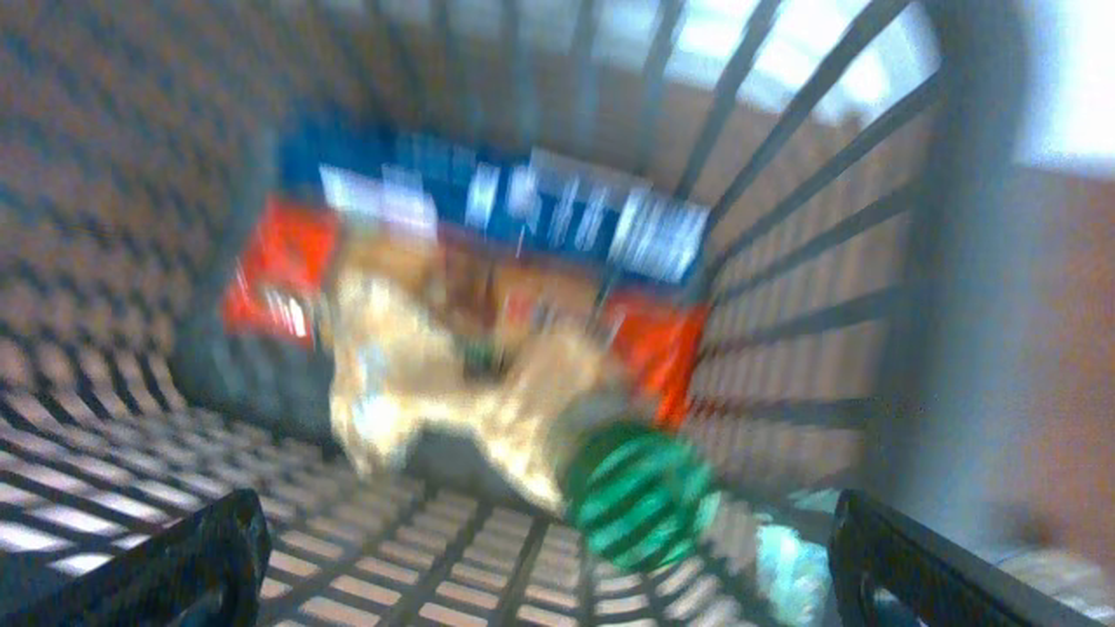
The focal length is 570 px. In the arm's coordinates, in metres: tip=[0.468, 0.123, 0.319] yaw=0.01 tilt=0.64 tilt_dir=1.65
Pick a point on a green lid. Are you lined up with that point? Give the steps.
Green lid: pixel (640, 495)
Going straight down, the gripper lands at: (573, 459)
Offset right in the picture ≈ 0.032 m
Offset up in the picture ≈ -0.015 m
Picture right, in the arm's axes = (cos(yaw), sin(yaw)) = (cos(0.01), sin(0.01)) = (1.000, 0.010)
Picture up, in the arm's axes = (-sin(yaw), cos(yaw)) = (-0.010, 1.000)
Move = offset right · picture right + offset up · picture up = 0.032 · (1.000, 0.010) + (-0.015) · (-0.010, 1.000) = (0.032, -0.015) m
New position = tip + move = (0.468, 0.123) + (0.032, -0.015) = (0.500, 0.108) m
Distance to move = √(0.032² + (-0.015)²) = 0.035 m
Lined up (within 0.02 m)? 0.035 ≥ 0.02, so no
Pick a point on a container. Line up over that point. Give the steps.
Container: pixel (810, 114)
Going straight down, the gripper lands at: (573, 459)
Offset right in the picture ≈ 0.100 m
Offset up in the picture ≈ 0.145 m
Picture right, in the arm's axes = (cos(yaw), sin(yaw)) = (cos(0.01), sin(0.01)) = (1.000, 0.010)
Picture up, in the arm's axes = (-sin(yaw), cos(yaw)) = (-0.010, 1.000)
Move = offset right · picture right + offset up · picture up = 0.100 · (1.000, 0.010) + 0.145 · (-0.010, 1.000) = (0.099, 0.146) m
New position = tip + move = (0.468, 0.123) + (0.099, 0.146) = (0.567, 0.269) m
Distance to move = √(0.099² + 0.146²) = 0.176 m
Already lined up (within 0.02 m)? 0.176 ≥ 0.02, so no
